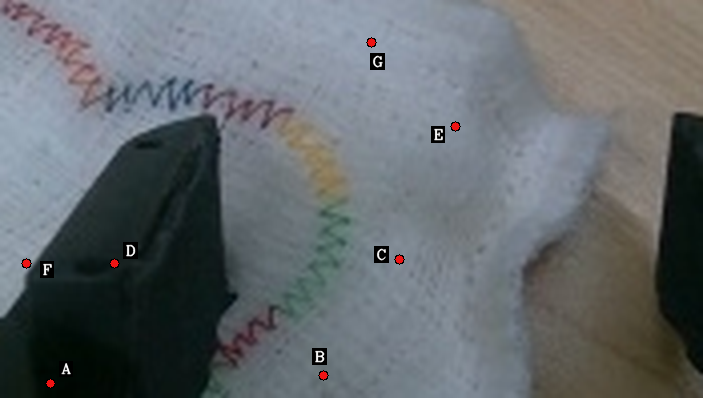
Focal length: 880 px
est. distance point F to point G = 4.3 cm.
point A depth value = 6.6 cm.
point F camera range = 9.2 cm.
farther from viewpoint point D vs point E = Point E.
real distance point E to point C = 1.6 cm.
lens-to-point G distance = 9.6 cm.
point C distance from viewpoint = 9.1 cm.
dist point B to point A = 2.9 cm.
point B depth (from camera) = 8.8 cm.
